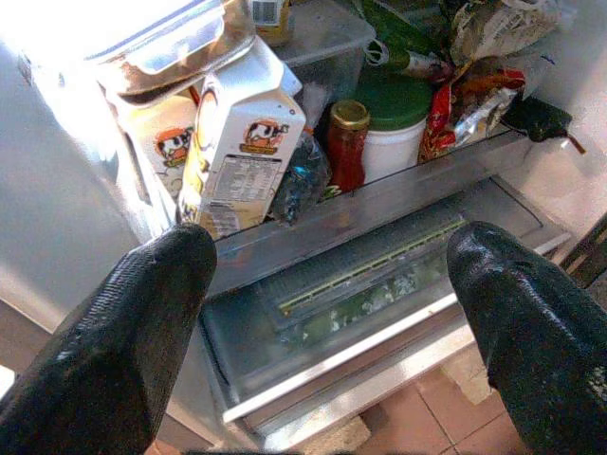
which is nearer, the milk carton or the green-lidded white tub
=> The milk carton.
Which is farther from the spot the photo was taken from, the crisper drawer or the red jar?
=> The crisper drawer.
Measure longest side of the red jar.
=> Approximately 9.7 cm.
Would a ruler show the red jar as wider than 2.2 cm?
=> Yes.
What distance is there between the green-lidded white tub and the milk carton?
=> Approximately 17.7 cm.
